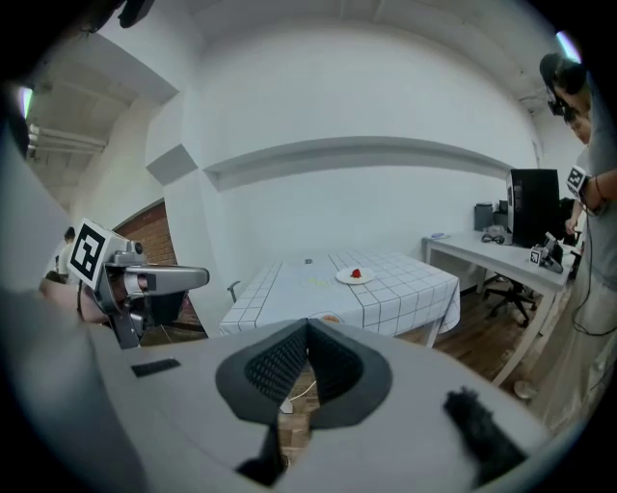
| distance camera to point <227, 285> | 99.2 cm |
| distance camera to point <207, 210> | 80.7 cm |
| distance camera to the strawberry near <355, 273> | 54.9 cm |
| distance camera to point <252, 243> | 94.4 cm |
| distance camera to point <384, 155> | 81.3 cm |
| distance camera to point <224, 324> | 35.5 cm |
